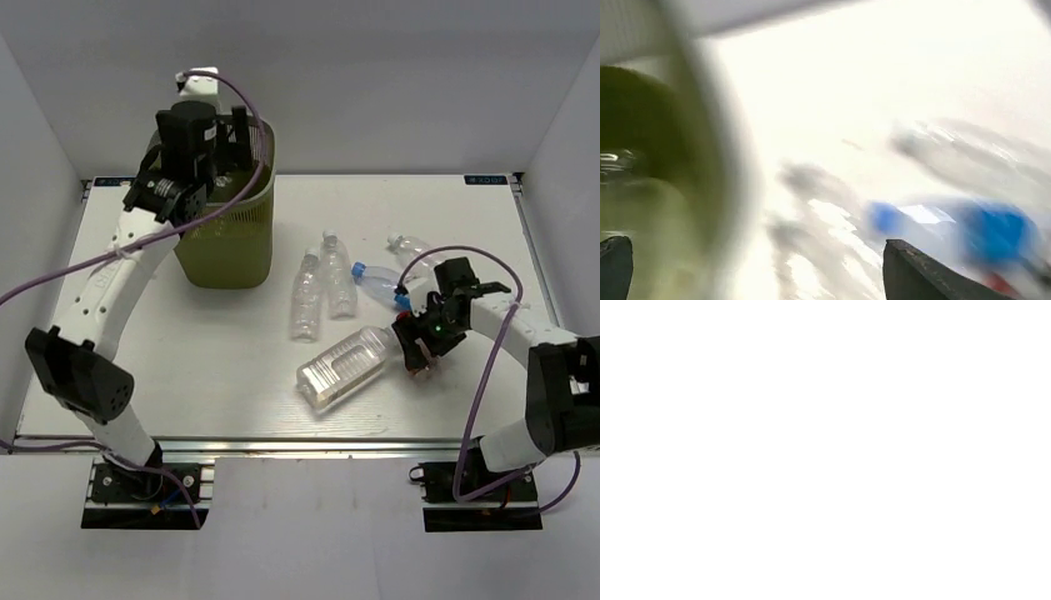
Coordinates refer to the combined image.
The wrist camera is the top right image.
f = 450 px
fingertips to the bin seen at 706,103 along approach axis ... 13 cm
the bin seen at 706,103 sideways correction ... left by 3 cm
